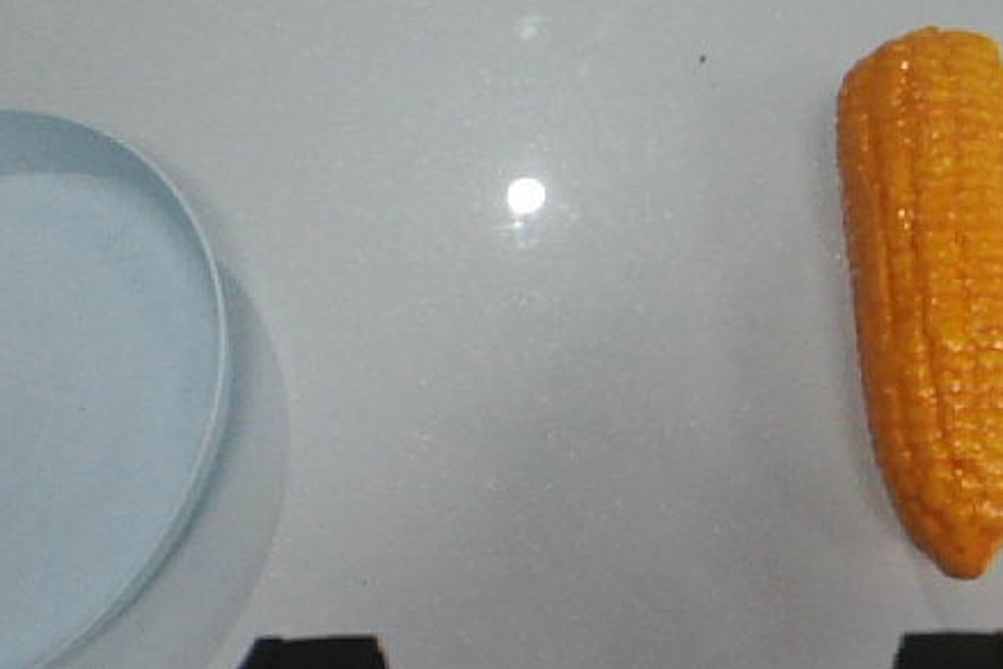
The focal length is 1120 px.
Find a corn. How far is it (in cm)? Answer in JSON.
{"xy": [928, 122], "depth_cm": 26.8}
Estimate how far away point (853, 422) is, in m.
0.29
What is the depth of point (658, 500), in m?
0.29
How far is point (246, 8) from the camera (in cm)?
36.4
